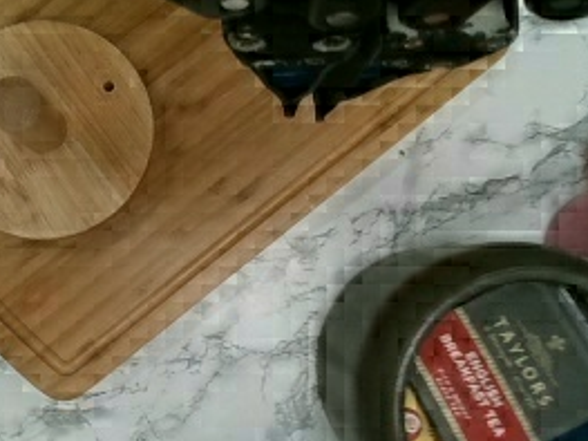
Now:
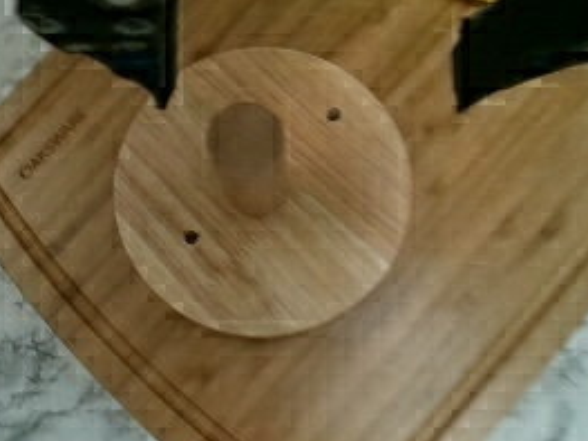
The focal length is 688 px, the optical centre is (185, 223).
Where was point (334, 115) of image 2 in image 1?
[109, 87]
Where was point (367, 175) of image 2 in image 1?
[121, 135]
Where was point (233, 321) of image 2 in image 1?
[8, 223]
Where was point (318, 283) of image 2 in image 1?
[72, 206]
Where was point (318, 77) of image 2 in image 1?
[103, 56]
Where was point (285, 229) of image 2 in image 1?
[57, 164]
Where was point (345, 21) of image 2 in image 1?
[139, 10]
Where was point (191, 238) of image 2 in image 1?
out of view
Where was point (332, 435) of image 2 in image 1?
[69, 311]
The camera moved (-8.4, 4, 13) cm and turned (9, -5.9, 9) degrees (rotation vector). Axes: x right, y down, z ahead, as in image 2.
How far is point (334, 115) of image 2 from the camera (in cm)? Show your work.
Match in image 1: (109, 87)
Lens distortion: small
Corrected for the turn = (109, 87) rotated by (-9, 5.9, -9) degrees = (169, 205)
Parallax in x = 169 - 334 = -165 px
Pixels from centre = 169 - 185 = -16 px
Depth = (focal length × move right - pixels from centre × move ahead) / parallax = (688 × (-8.4) - (-16) × 13) / (-165) = (-5779.2 - (-208)) / (-165) = -5571.2 / (-165) = 33.8 cm
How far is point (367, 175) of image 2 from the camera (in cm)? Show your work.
Match in image 1: (121, 135)
Lens distortion: small
Corrected for the turn = (121, 135) rotated by (-9, 5.9, -9) degrees = (188, 249)
Parallax in x = 188 - 367 = -179 px
Pixels from centre = 188 - 185 = 3 px
Depth = (focal length × move right - pixels from centre × move ahead) / parallax = (688 × (-8.4) - 3 × 13) / (-179) = (-5779.2 - 39) / (-179) = -5818.2 / (-179) = 32.5 cm
